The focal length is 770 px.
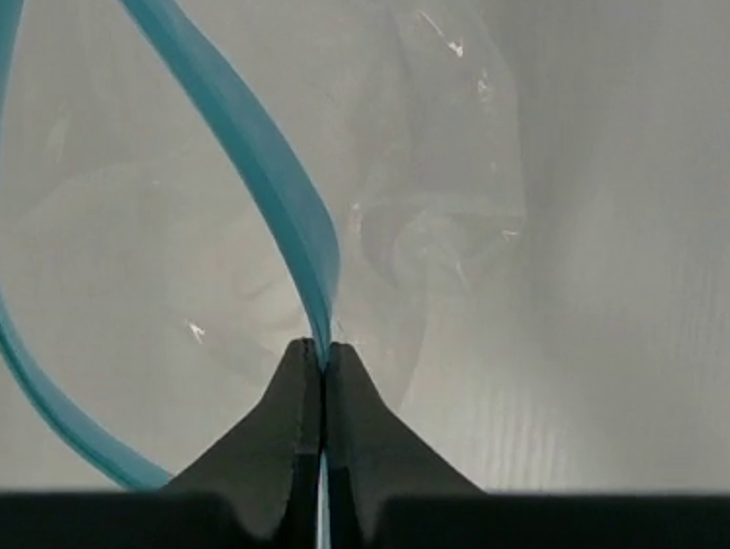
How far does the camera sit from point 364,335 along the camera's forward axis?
1.126 feet

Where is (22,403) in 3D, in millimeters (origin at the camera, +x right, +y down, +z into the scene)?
(-179, 67, 391)

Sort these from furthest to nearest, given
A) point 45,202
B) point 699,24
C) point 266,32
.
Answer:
point 45,202, point 266,32, point 699,24

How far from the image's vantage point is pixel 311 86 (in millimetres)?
336

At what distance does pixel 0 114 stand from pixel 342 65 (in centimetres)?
17.4

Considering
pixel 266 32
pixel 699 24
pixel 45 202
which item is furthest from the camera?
pixel 45 202

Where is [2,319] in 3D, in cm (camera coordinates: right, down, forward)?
(-18.7, 2.3, 38.6)

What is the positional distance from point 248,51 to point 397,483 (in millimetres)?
290

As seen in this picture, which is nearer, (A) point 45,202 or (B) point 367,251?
(B) point 367,251

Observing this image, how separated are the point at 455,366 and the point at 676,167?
0.124 metres

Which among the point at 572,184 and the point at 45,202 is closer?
the point at 572,184

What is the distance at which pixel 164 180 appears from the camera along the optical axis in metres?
0.355

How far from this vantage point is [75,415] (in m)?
0.385

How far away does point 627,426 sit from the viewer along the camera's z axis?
1.097 ft

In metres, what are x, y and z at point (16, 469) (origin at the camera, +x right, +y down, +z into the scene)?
(-0.185, 0.103, 0.398)

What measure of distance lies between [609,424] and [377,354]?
0.344 feet

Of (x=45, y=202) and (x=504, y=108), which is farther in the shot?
(x=45, y=202)

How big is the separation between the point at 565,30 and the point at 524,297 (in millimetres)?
113

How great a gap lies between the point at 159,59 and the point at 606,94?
197 millimetres

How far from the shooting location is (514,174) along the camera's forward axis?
32.6cm

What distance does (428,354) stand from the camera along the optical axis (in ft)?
1.133

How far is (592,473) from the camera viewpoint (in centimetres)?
34.0

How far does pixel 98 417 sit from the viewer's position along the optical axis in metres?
0.382
